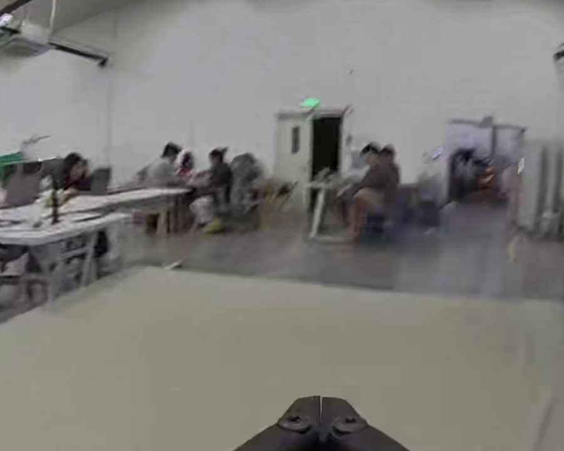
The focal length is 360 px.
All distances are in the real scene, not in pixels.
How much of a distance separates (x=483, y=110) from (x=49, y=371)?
25.040 feet

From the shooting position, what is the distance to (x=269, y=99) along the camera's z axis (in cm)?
715.7

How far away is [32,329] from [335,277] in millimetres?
2632

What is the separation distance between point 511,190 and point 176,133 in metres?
7.51

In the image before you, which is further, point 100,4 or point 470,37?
point 100,4

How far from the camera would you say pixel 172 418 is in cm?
62.7

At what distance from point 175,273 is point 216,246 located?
2.77 metres

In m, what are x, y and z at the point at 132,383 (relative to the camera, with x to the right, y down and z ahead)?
(-0.358, 0.361, 0.733)

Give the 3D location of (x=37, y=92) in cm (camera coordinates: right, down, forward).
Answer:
(-725.8, -396.4, 852.9)

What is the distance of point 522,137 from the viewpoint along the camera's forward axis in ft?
19.98

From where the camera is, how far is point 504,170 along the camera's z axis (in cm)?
665.5

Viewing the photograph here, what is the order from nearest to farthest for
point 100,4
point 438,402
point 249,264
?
point 438,402, point 249,264, point 100,4

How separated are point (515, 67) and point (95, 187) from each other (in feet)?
24.97

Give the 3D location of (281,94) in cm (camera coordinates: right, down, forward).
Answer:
(-5.8, -272.9, 708.3)

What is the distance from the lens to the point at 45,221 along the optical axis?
4.738 ft

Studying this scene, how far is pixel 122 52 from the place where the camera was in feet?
25.27

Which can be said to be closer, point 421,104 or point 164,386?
point 164,386

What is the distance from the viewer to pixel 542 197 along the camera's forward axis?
5279 millimetres

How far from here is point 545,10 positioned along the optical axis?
5.30m

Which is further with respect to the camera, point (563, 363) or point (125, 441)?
point (563, 363)

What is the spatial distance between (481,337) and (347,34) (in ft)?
23.27

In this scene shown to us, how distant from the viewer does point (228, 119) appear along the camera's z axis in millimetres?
7422

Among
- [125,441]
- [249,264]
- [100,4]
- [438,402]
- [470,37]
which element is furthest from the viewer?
[100,4]
